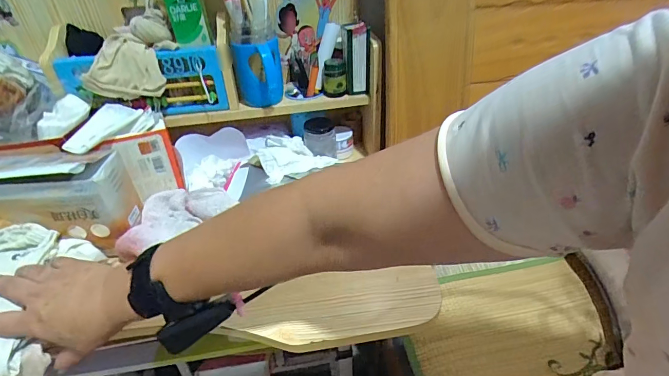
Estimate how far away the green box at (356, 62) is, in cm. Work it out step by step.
Opposite edges: (356, 23), (356, 94)
True span ≈ 11.1 cm
Apparent span = 94 − 23 = 71 px
Focal length ≈ 380 px
Distance from the camera = focal length × true span ÷ apparent span = 380 × 11.1 ÷ 71 = 59.4 cm
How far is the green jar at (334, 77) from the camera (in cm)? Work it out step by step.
Opposite edges: (334, 58), (334, 97)
True span ≈ 6.4 cm
Apparent span = 97 − 58 = 39 px
Distance from the camera = focal length × true span ÷ apparent span = 380 × 6.4 ÷ 39 = 62.4 cm
